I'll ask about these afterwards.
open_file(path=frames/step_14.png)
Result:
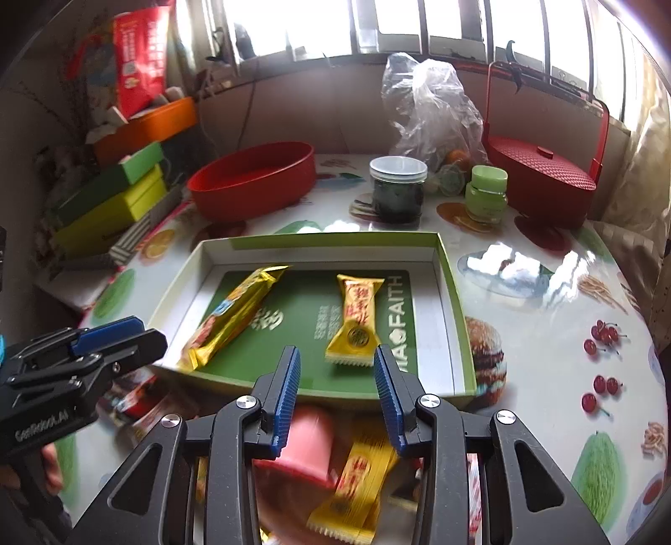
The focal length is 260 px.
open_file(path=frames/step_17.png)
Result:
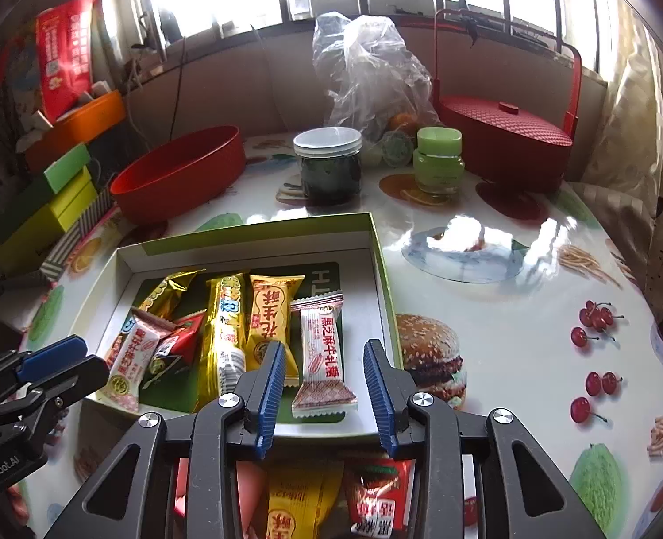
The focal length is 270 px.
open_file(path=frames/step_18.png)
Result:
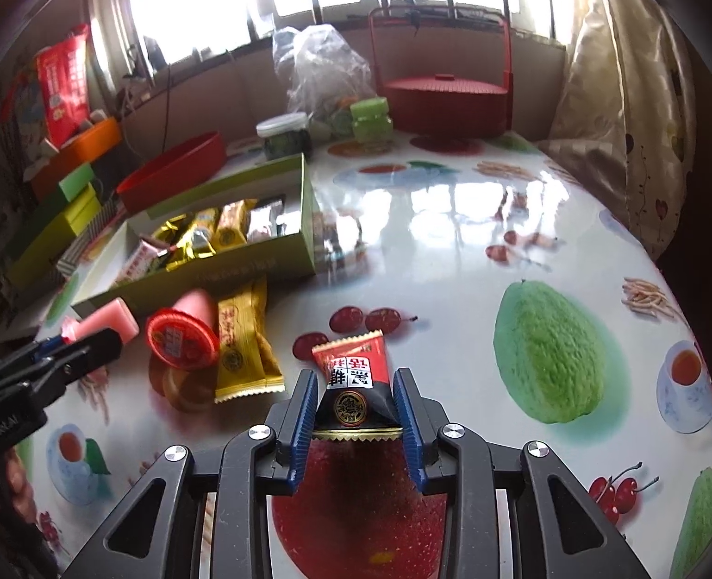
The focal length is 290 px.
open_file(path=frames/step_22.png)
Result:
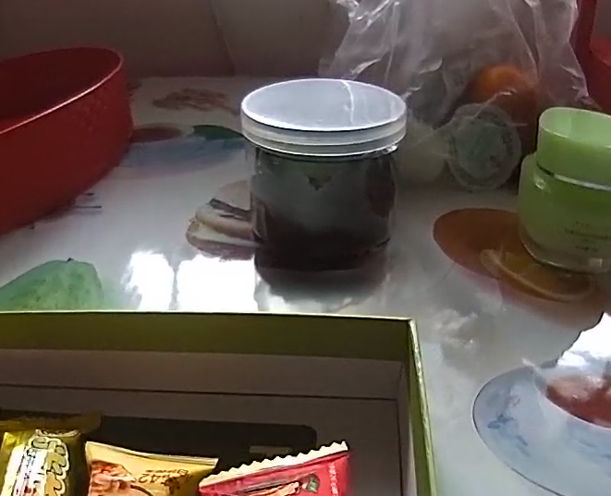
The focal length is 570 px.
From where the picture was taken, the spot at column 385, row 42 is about 28.8 cm away.
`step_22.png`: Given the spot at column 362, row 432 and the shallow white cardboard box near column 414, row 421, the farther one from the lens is the spot at column 362, row 432.
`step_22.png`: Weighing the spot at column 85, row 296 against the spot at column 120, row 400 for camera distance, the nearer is the spot at column 120, row 400.
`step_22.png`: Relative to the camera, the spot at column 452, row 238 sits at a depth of 26.1 cm.
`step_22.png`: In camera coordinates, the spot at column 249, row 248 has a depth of 25.4 cm.
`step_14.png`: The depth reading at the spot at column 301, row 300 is 22.5 cm.
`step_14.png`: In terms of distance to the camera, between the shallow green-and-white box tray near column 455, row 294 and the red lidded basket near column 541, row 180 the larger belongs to the red lidded basket.
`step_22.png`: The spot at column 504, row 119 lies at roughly 29.4 cm from the camera.
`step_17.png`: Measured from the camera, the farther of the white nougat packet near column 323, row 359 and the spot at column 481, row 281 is the spot at column 481, row 281.
